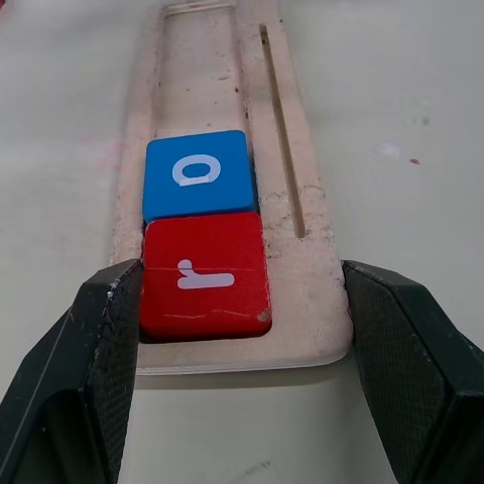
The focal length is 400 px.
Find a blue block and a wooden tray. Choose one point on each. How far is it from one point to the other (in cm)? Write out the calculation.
Blue block: pixel (198, 173), depth ≈ 11.2 cm
Wooden tray: pixel (213, 71), depth ≈ 15.3 cm
Gap across the image ≈ 4.8 cm
Depth gap = 15.3 - 11.2 = 4.1 cm
Total distance = √(gap across the image² + depth gap²) = √(4.8² + 4.1²) = 6.3 cm
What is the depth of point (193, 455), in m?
0.084
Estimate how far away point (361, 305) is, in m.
0.090
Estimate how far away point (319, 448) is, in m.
0.082
